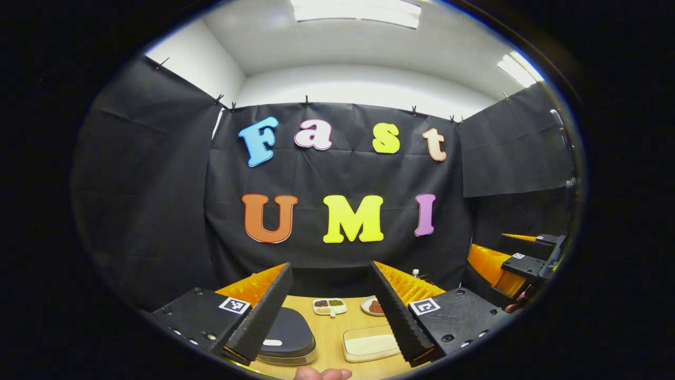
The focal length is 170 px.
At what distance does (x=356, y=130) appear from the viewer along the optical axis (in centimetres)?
97.2

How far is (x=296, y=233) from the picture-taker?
864 millimetres

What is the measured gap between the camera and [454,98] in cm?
124.3

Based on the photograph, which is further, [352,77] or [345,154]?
[352,77]

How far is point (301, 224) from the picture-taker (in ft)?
2.883

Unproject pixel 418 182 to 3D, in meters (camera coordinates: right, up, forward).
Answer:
(0.500, 0.058, 0.921)

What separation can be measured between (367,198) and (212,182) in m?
0.917

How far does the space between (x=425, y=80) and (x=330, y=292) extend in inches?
98.15

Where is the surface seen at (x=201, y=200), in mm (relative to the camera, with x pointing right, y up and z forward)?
(-766, -58, 738)

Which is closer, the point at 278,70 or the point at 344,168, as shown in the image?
the point at 344,168

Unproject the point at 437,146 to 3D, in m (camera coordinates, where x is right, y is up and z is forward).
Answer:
(0.673, 0.333, 0.931)

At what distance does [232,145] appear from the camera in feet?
2.932

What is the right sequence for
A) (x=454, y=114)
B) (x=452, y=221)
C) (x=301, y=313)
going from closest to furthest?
1. (x=301, y=313)
2. (x=452, y=221)
3. (x=454, y=114)

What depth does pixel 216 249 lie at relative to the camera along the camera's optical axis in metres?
0.763

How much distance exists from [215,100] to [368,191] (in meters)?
1.218

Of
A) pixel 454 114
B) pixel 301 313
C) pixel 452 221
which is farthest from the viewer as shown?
pixel 454 114

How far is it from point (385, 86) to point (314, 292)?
2134 millimetres

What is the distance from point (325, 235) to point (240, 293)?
82.4 cm

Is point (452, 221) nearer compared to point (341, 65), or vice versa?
point (452, 221)

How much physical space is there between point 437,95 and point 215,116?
6.869ft

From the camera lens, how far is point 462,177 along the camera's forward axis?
856mm

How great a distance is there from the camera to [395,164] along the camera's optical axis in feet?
3.089

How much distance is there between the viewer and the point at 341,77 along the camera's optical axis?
142.7 centimetres
